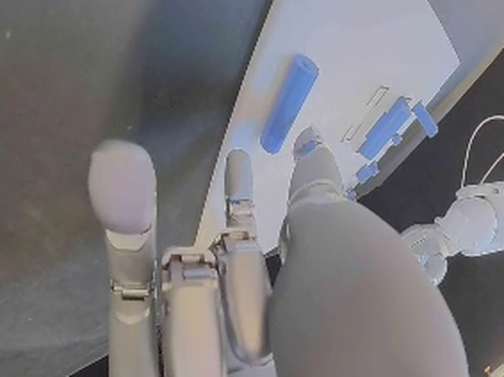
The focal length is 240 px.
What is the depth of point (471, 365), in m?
0.909
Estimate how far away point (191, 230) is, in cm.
19.2
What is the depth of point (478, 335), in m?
0.901
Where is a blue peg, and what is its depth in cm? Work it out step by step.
Location: (289, 104)
Endpoints: (269, 152), (308, 59)
Size in the image = sqrt((308 - 269)**2 + (152 - 59)**2) = 101 px
Actual size ~ 4.8 cm
Distance from the camera = focal length * actual size / size in the image = 240 * 4.8 / 101 = 11.4 cm
